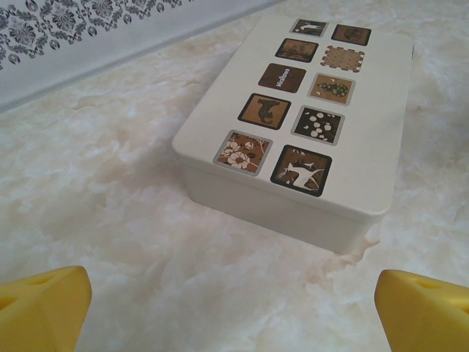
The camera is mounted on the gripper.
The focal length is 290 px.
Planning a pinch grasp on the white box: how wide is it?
Around 177 millimetres
